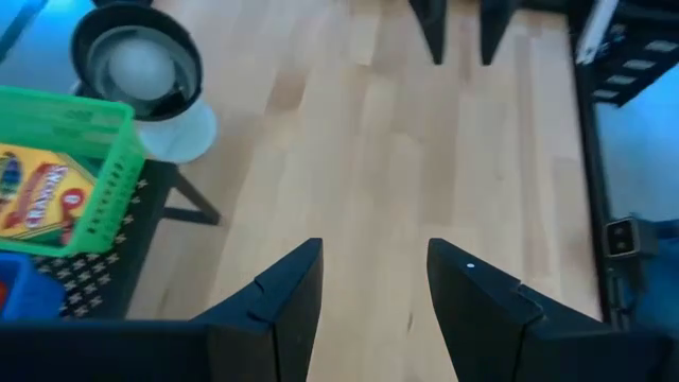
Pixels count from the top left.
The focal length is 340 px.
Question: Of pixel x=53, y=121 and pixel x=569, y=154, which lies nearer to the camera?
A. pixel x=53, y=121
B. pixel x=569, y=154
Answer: A

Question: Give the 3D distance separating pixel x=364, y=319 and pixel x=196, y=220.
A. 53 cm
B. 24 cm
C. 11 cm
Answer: B

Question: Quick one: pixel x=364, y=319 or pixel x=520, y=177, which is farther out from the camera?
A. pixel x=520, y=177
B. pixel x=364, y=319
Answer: A

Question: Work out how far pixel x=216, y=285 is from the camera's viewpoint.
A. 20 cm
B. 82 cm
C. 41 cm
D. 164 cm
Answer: C

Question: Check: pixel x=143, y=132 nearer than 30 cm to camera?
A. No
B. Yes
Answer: A

